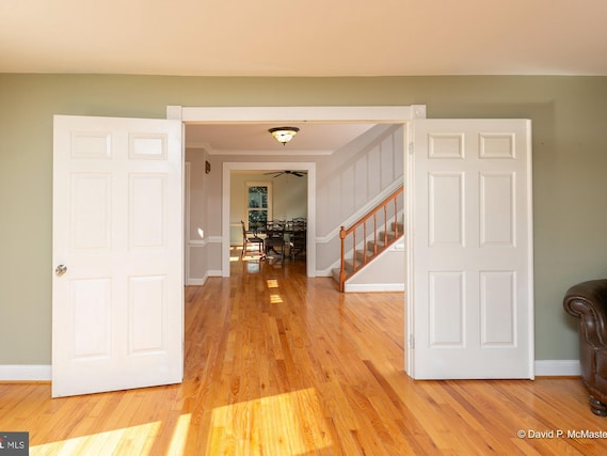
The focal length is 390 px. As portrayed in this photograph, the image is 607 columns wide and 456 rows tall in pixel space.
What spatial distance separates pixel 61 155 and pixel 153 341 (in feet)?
4.91

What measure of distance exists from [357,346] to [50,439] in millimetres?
2572

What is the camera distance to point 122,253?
2.84 metres

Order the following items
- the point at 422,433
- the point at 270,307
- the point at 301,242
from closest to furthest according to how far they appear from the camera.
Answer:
the point at 422,433 < the point at 270,307 < the point at 301,242

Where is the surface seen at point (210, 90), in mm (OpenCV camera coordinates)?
(-731, -1082, 3050)

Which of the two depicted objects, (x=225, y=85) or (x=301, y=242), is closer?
(x=225, y=85)

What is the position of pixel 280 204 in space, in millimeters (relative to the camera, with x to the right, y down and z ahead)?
(-819, -813, 13487)

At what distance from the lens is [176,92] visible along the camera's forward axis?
304cm

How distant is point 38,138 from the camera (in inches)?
117

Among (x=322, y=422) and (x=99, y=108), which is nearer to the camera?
(x=322, y=422)

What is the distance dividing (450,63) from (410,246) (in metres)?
1.39

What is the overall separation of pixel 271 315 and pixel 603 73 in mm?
4057

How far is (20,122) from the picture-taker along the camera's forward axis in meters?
2.96

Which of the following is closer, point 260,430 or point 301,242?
point 260,430

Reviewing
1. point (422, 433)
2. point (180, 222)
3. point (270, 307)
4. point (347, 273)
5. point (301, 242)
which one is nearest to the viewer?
point (422, 433)

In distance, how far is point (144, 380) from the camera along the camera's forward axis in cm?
288

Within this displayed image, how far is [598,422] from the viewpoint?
96.1 inches

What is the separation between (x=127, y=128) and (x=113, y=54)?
496 millimetres

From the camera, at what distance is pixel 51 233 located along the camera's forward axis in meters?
2.99

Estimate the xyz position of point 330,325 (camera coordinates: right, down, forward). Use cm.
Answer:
(31, 114, 456)

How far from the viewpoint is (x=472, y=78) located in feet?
10.3

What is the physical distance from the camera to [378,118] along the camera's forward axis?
10.1ft

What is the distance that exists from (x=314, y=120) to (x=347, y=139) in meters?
3.55
